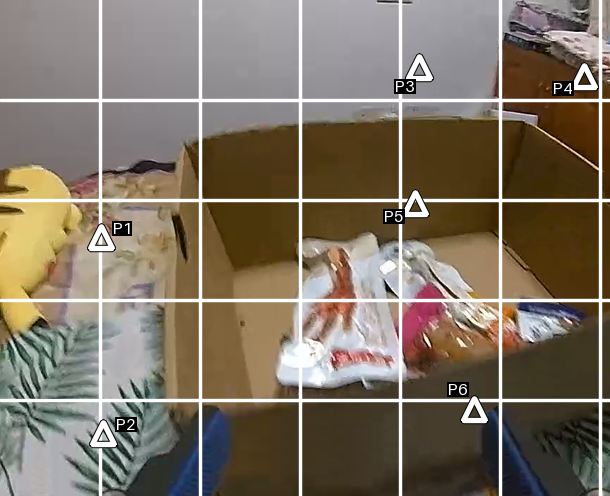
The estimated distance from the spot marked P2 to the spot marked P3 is 2092 mm.
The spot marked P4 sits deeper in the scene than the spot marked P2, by 1160 mm.
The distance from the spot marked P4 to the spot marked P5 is 1596 mm.
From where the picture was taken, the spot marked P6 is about 171 mm away.
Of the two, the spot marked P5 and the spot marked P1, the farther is the spot marked P1.
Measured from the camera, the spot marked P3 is 1956 mm away.
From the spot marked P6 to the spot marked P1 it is 939 mm.
